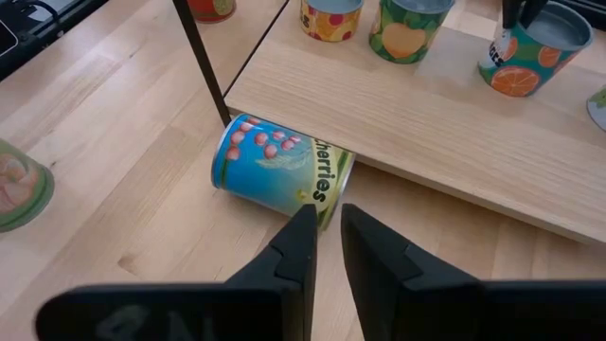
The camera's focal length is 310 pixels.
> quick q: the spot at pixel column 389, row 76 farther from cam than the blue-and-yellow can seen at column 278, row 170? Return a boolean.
True
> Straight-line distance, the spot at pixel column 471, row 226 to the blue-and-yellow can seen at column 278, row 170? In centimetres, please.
18.7 cm
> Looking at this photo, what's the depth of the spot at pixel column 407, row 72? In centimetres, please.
30.3 cm
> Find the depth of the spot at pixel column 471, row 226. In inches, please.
11.1 in
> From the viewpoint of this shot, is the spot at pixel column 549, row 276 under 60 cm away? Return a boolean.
True
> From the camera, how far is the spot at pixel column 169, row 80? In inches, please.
13.2 in
